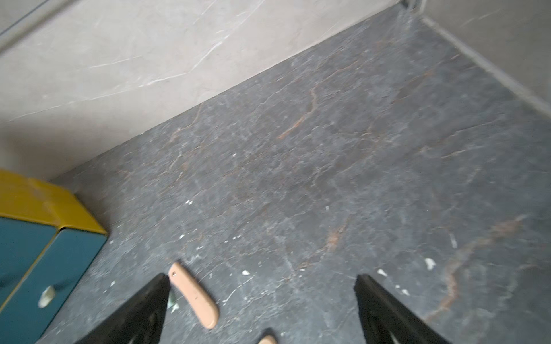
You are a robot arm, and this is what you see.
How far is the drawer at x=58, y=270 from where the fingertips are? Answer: Approximately 15.2 inches.
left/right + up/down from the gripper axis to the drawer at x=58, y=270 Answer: Left 12.5 inches, down 6.7 inches.
